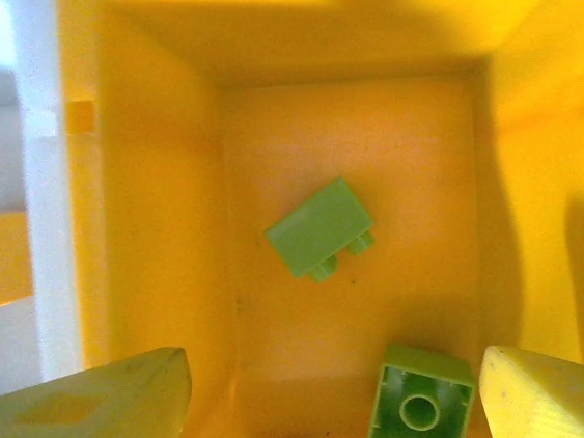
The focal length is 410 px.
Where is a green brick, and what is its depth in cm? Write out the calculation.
Position in the image: (320, 227)
Endpoints: (284, 262), (362, 205)
Apparent size = √((362 - 284)² + (262 - 205)²) = 97 px
Physical size ≈ 3.1 cm
Distance from the camera = focal length · physical size / apparent size = 410 · 3.1 / 97 = 13.1 cm
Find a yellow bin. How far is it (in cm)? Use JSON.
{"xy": [140, 223], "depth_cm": 10.3}
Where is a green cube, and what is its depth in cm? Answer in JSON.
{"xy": [420, 412], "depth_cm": 14.4}
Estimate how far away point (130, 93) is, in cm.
9.8
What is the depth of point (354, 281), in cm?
16.2
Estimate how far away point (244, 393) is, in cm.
16.7
